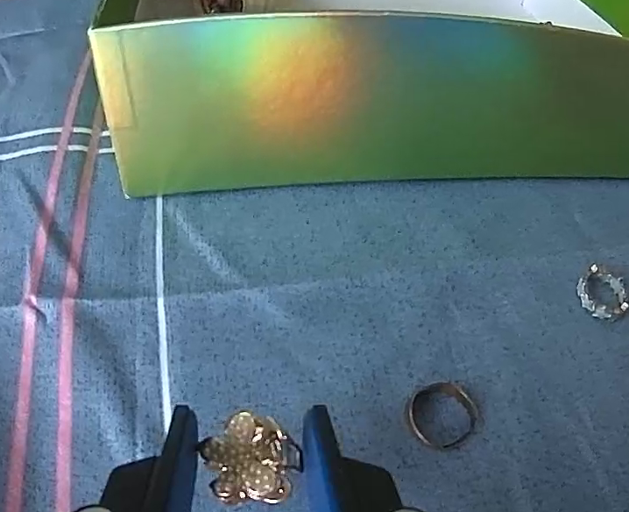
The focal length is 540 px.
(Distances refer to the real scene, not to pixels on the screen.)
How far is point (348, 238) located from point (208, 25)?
87mm

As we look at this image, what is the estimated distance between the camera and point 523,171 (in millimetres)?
217

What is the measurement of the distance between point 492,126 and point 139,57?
5.10 inches

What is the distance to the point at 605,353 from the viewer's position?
0.545ft

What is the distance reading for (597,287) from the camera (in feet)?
0.61

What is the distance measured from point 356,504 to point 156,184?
14.6 centimetres

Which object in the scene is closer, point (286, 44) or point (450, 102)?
point (286, 44)

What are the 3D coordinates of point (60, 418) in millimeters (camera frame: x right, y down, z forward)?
(-73, 47, 138)

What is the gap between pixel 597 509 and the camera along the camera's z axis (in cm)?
13.0

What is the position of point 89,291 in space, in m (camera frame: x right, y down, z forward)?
(-0.075, 0.011, 0.168)

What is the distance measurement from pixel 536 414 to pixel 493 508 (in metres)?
0.03

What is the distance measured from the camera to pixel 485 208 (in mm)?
208

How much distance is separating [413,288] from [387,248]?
0.061 ft

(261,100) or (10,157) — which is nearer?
(261,100)

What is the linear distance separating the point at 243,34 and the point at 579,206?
6.14 inches

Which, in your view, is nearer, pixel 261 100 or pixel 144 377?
pixel 144 377

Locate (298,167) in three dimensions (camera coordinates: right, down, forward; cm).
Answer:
(-0.6, -3.3, 19.9)

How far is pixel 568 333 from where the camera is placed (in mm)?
170

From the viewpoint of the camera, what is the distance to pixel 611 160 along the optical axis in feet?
0.71

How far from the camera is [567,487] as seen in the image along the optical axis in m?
0.14

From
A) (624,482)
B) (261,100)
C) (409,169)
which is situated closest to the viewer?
(624,482)

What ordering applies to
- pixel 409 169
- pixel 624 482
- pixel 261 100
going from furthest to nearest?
pixel 409 169 > pixel 261 100 > pixel 624 482

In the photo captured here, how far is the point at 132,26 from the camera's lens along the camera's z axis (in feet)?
0.48
